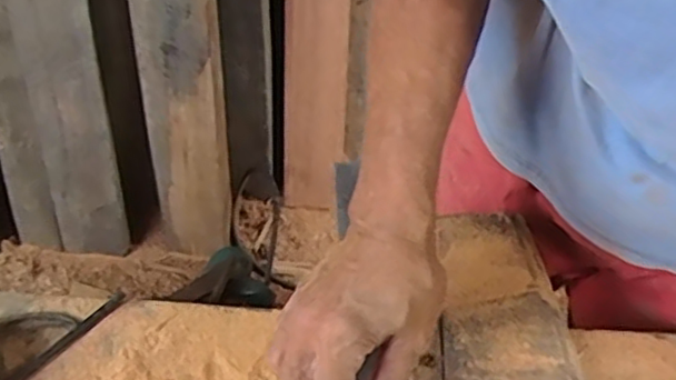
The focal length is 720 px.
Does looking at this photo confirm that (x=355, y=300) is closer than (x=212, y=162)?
Yes

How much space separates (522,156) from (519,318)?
13.2 centimetres

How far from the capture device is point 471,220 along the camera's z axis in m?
0.613

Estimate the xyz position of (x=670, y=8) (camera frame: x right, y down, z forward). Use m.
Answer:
(0.130, -0.072, 0.295)

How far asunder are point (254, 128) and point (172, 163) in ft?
0.542

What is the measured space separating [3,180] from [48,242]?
0.460 ft

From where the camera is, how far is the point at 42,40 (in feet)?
3.080

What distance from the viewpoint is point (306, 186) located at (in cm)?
126.3

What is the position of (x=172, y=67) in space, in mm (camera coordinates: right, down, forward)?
(-227, -168, 966)

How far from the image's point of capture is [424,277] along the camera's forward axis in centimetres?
43.5

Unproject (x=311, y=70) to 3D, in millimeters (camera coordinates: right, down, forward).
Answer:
(-44, -197, 1179)

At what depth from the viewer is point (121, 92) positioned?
1.125 meters

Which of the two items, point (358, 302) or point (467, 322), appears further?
point (467, 322)

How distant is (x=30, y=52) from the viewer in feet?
3.145

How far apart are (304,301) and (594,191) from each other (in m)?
0.237

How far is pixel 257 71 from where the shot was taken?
1.125 m

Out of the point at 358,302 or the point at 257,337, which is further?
the point at 257,337

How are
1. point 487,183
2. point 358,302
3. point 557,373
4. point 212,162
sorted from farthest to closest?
point 212,162 → point 487,183 → point 557,373 → point 358,302

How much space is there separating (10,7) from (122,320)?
56.7cm

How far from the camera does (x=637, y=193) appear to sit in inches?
20.06

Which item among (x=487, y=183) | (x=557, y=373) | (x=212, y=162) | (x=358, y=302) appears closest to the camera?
(x=358, y=302)

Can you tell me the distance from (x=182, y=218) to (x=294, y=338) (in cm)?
72.1

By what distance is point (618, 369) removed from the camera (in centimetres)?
57.7
